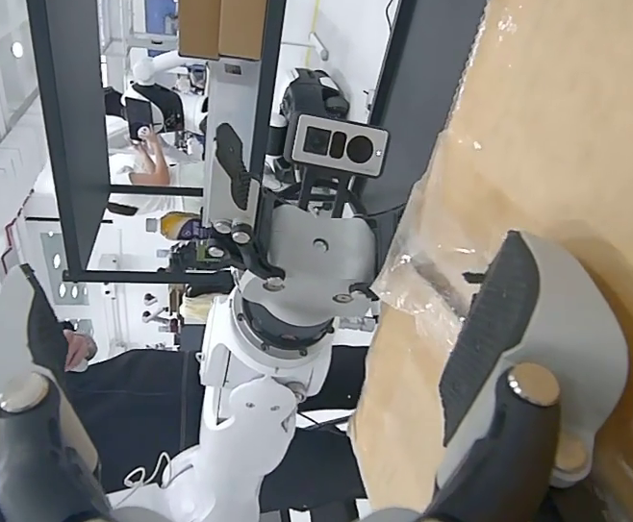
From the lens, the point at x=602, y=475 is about 95 mm away.
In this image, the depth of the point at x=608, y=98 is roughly 91 mm.
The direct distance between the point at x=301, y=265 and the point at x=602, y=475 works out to 164 mm.
